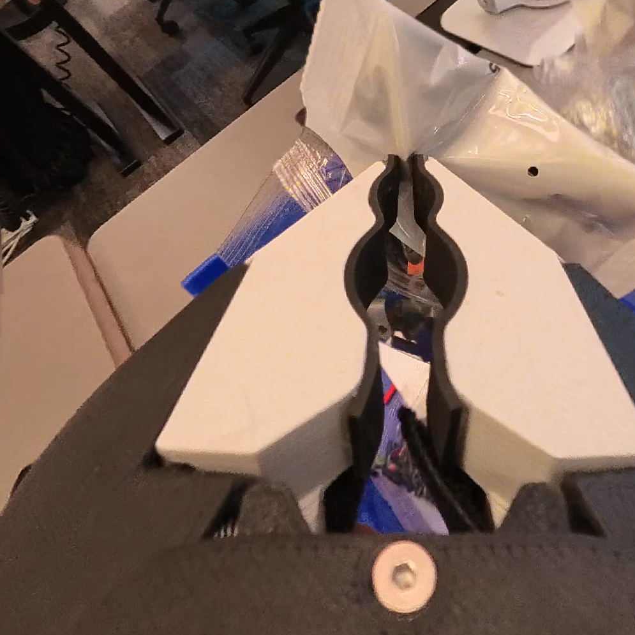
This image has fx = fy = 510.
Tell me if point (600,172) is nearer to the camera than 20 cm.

Yes

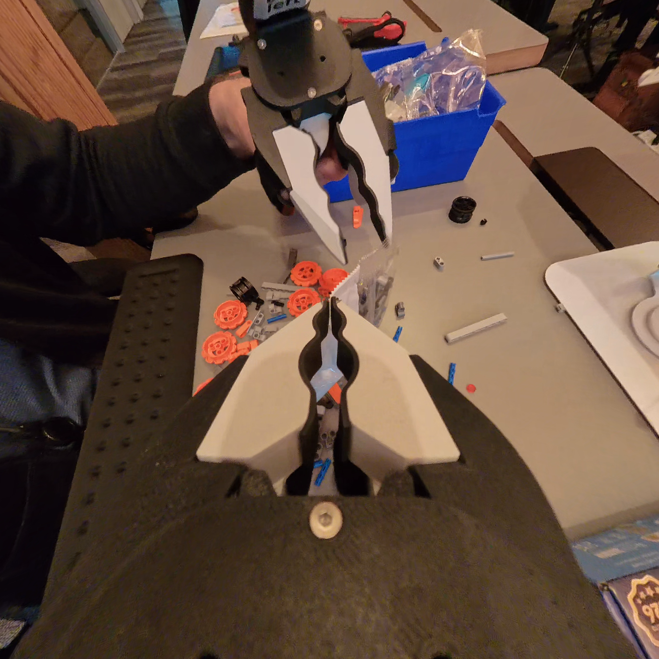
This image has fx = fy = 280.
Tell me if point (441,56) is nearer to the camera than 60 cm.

Yes

